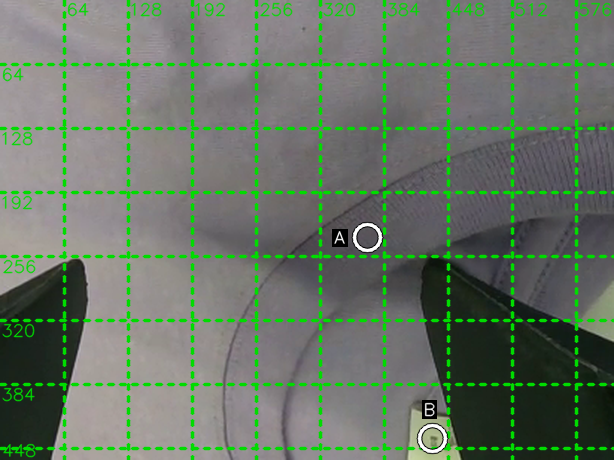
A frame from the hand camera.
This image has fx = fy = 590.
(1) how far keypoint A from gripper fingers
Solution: 0.03 m
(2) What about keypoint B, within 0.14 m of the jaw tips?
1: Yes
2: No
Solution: 1
